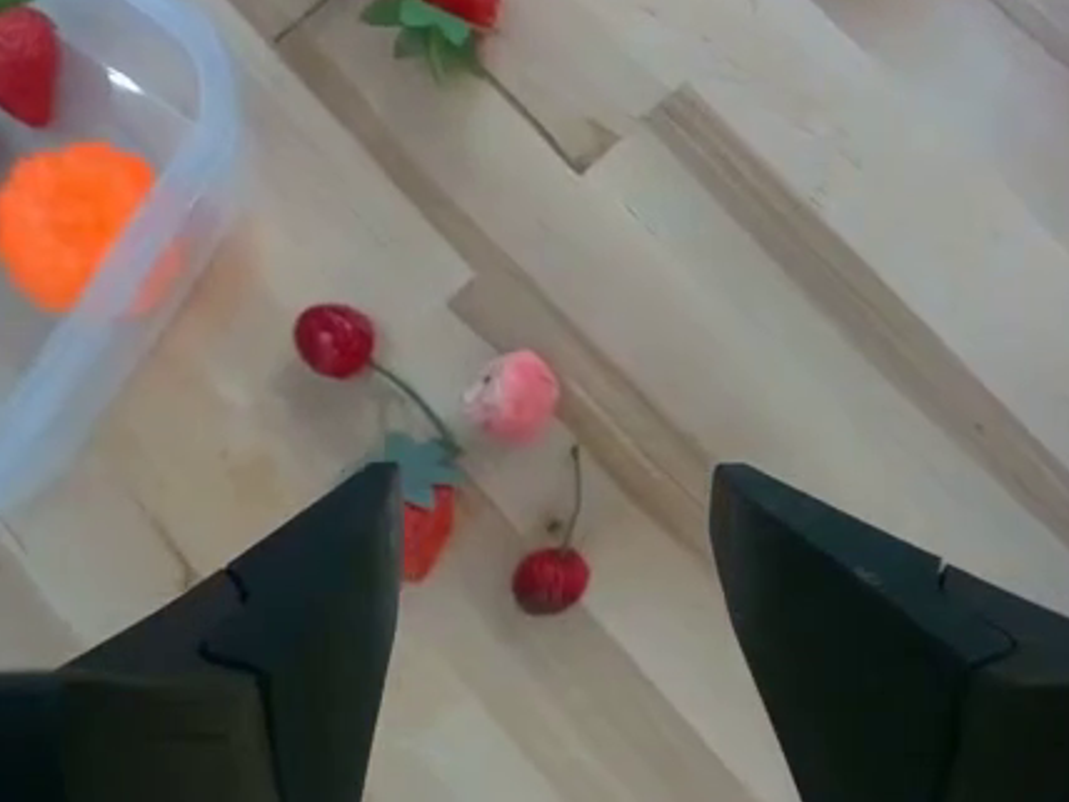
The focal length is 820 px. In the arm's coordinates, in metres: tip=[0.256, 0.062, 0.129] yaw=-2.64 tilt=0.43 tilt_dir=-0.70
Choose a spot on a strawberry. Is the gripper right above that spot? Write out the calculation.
Strawberry: pixel (1, 41)
Where the gripper would land: (612, 439)
Offset right in the picture ≈ -0.183 m
Offset up in the picture ≈ 0.121 m
Picture right, in the arm's axes = (cos(yaw), sin(yaw)) = (cos(-2.64), sin(-2.64)) = (-0.877, -0.481)
Picture up, in the arm's axes = (-sin(yaw), cos(yaw)) = (0.481, -0.877)
Move = offset right · picture right + offset up · picture up = -0.183 · (-0.877, -0.481) + 0.121 · (0.481, -0.877) = (0.219, -0.018) m
New position = tip + move = (0.256, 0.062) + (0.219, -0.018) = (0.475, 0.044) m
Distance to move = √(0.219² + (-0.018)²) = 0.220 m
Lined up (within 0.02 m)? 0.220 ≥ 0.02, so no
